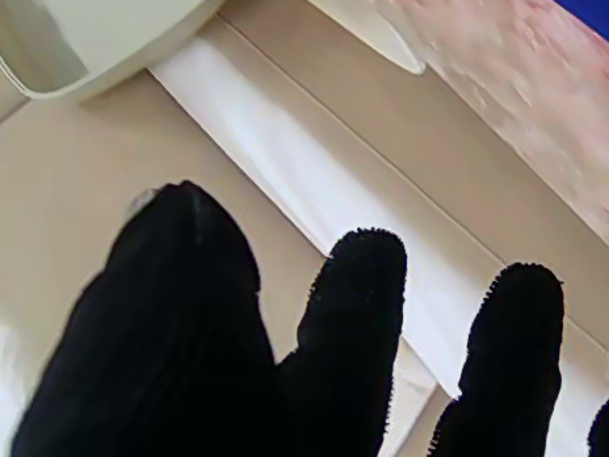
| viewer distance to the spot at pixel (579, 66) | 0.35 m |
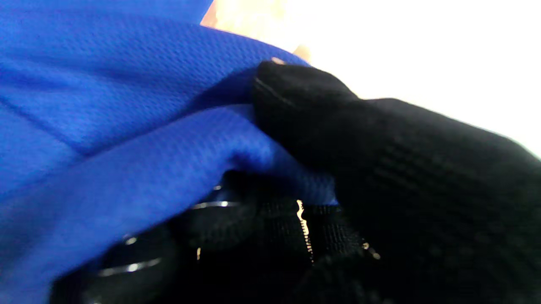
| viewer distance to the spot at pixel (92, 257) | 0.07 m |
